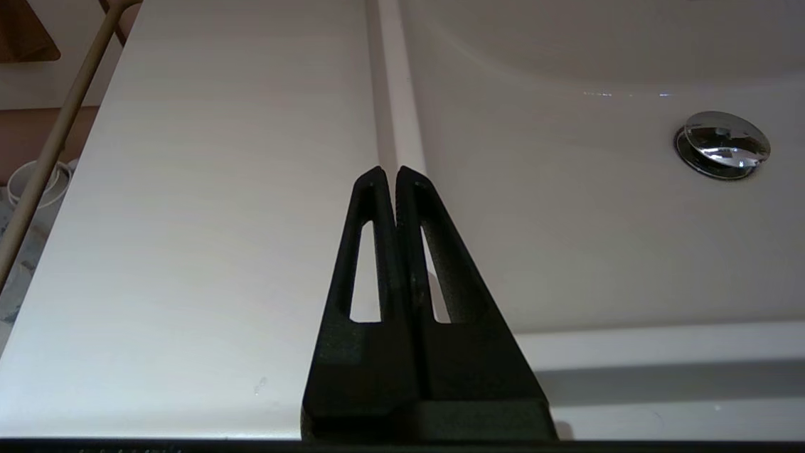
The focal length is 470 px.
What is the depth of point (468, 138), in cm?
39.8
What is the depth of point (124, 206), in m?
0.333
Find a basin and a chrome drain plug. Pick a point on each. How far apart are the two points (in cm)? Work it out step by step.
Basin: at (557, 46), depth ≈ 44.5 cm
Chrome drain plug: at (721, 142), depth ≈ 40.8 cm
Gap in the image plane ≈ 16.3 cm
Depth gap = 44.5 − 40.8 = 3.7 cm
Total distance = √(gap in the image plane² + depth gap²) = √(16.3² + 3.7²) = 16.7 cm
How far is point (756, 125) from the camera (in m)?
0.429
